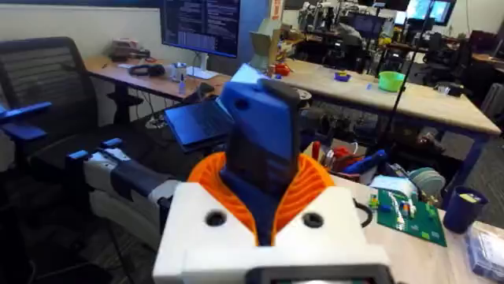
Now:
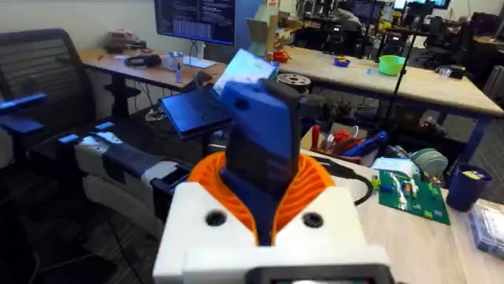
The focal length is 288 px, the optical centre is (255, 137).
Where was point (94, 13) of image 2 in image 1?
[101, 22]
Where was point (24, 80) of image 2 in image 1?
[29, 87]
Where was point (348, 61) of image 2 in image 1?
[348, 76]
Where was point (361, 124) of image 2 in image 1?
[360, 138]
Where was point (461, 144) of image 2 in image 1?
[459, 162]
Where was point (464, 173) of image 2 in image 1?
[461, 195]
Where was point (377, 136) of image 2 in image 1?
[376, 154]
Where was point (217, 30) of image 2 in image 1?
[221, 42]
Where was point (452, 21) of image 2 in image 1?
[451, 38]
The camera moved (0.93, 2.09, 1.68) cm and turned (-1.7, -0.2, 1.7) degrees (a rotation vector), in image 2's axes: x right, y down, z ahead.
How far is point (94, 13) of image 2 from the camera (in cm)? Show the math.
Match in image 1: (101, 22)
Lens distortion: small
Corrected for the turn = (101, 22) rotated by (1.7, 0.2, -1.7) degrees = (97, 17)
Shift in y = 17 - 13 = 4 px, too small to triangulate
Estimated depth: about 212.6 cm
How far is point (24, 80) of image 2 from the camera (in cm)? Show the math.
Match in image 1: (29, 87)
Lens distortion: small
Corrected for the turn = (29, 87) rotated by (1.7, 0.2, -1.7) degrees = (28, 85)
Shift in y = 85 - 80 = 5 px, too small to triangulate
Estimated depth: about 151.3 cm
